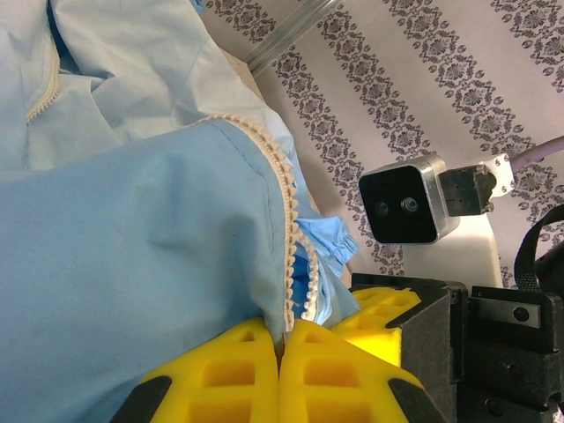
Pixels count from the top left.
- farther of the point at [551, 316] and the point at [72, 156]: The point at [72, 156].
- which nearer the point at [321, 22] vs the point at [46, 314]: The point at [46, 314].
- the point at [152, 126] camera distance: 35.9 centimetres.
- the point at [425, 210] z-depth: 16.6 centimetres.
